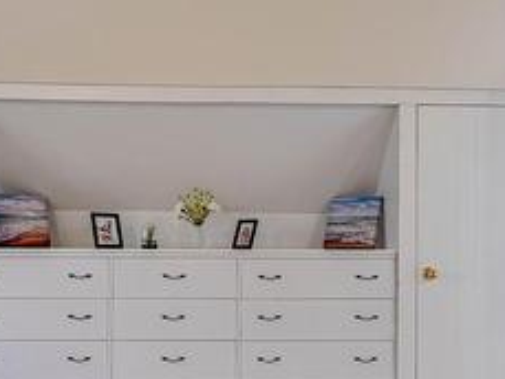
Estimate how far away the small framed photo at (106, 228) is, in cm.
338.7
